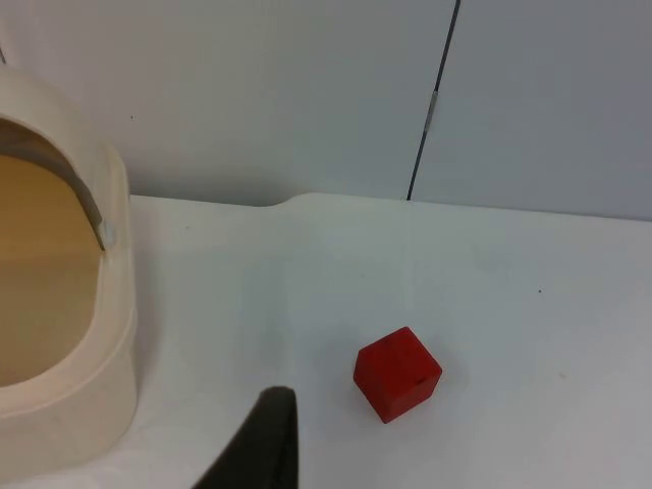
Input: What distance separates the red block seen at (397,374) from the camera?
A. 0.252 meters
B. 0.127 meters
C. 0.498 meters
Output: C. 0.498 meters
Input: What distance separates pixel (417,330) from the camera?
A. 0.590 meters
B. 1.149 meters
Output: A. 0.590 meters
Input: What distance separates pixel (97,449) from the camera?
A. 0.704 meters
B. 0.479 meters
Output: B. 0.479 meters
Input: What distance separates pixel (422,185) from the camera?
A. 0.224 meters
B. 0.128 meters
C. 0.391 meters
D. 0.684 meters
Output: D. 0.684 meters
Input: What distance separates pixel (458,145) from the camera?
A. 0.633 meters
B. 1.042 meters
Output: A. 0.633 meters
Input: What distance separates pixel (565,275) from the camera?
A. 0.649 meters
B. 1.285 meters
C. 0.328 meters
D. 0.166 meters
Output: A. 0.649 meters
